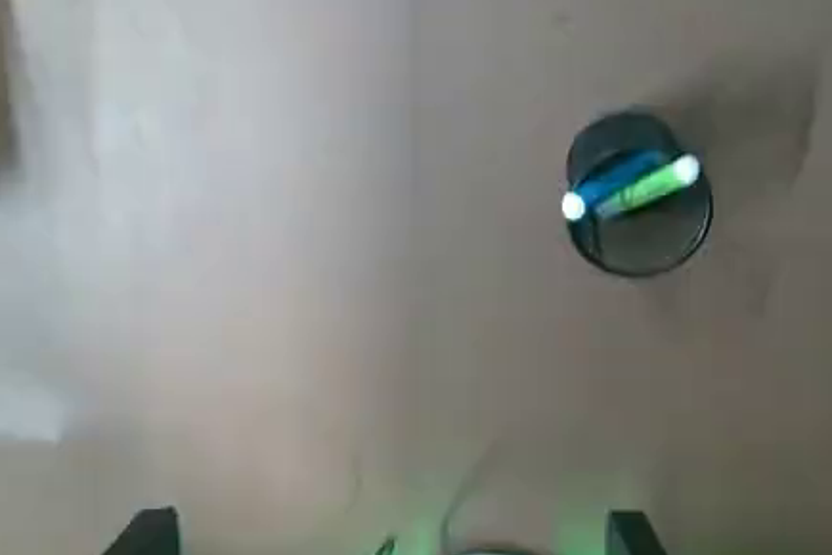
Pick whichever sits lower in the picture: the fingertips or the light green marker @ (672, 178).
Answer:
the fingertips
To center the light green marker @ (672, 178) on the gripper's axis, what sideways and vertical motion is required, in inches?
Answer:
5.8 right, then 2.7 up
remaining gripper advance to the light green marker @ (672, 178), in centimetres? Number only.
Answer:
29.9
